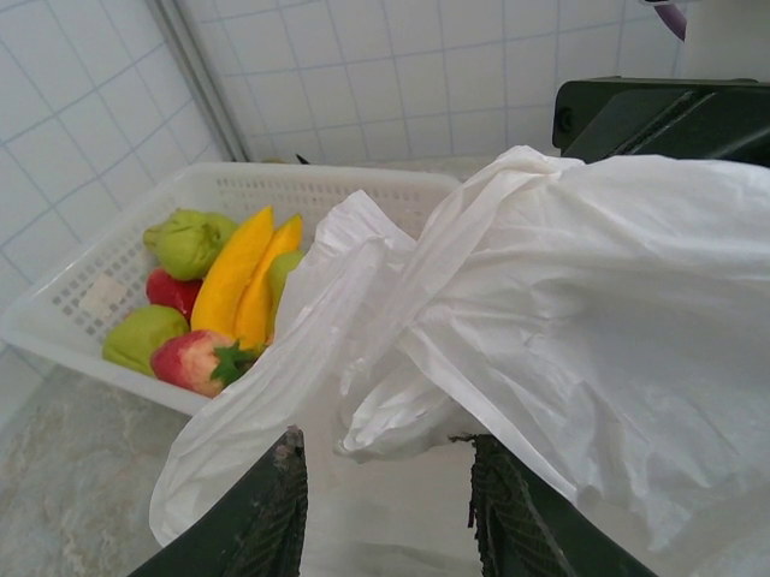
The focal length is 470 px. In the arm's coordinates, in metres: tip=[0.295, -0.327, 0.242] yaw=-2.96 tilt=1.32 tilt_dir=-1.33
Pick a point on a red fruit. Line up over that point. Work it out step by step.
Red fruit: at (166, 291)
Going straight down, the gripper lands: below the picture
Error right in the picture ≈ -0.256 m
Error up in the picture ≈ 0.290 m
Picture right, in the arm's axes = (cos(yaw), sin(yaw)) = (cos(-2.96), sin(-2.96)) = (-0.984, -0.181)
Picture up, in the arm's axes = (-sin(yaw), cos(yaw)) = (0.181, -0.984)
Move = error right · picture right + error up · picture up = -0.256 · (-0.984, -0.181) + 0.290 · (0.181, -0.984) = (0.304, -0.239) m
New position = tip + move = (0.295, -0.327) + (0.304, -0.239) = (0.599, -0.566) m
Distance to move = √(0.304² + (-0.239)²) = 0.387 m
Lined up already (within 0.02 m)? 0.387 ≥ 0.02, so no
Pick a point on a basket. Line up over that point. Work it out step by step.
Basket: at (63, 317)
Going straight down, the gripper lands: below the picture
Error right in the picture ≈ -0.336 m
Error up in the picture ≈ 0.253 m
Picture right, in the arm's axes = (cos(yaw), sin(yaw)) = (cos(-2.96), sin(-2.96)) = (-0.984, -0.181)
Picture up, in the arm's axes = (-sin(yaw), cos(yaw)) = (0.181, -0.984)
Move = error right · picture right + error up · picture up = -0.336 · (-0.984, -0.181) + 0.253 · (0.181, -0.984) = (0.376, -0.188) m
New position = tip + move = (0.295, -0.327) + (0.376, -0.188) = (0.671, -0.515) m
Distance to move = √(0.376² + (-0.188)²) = 0.420 m
Lined up already (within 0.02 m)? 0.420 ≥ 0.02, so no
